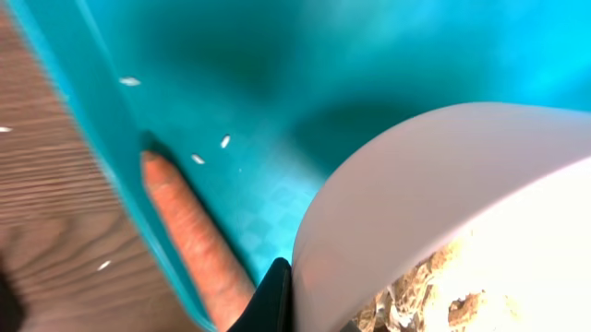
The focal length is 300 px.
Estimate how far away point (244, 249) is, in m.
0.17
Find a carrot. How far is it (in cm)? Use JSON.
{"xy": [223, 281], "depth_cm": 15.6}
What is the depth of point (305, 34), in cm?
11.8
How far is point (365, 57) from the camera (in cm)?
12.3
